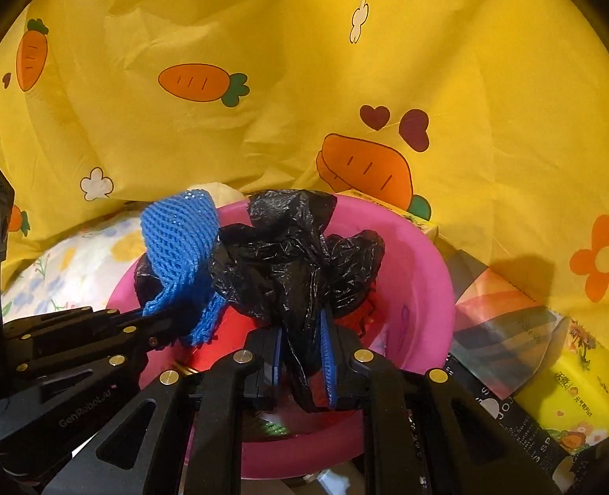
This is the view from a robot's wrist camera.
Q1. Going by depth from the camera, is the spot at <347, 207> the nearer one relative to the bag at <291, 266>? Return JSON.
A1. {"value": false}

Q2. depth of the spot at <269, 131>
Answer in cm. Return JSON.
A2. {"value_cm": 42.5}

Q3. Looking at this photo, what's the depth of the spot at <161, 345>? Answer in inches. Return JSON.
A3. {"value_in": 4.1}

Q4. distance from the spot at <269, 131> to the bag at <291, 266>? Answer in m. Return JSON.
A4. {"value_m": 0.395}

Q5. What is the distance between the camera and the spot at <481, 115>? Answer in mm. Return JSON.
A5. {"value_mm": 158}

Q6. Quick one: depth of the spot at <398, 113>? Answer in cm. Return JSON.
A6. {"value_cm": 23.2}

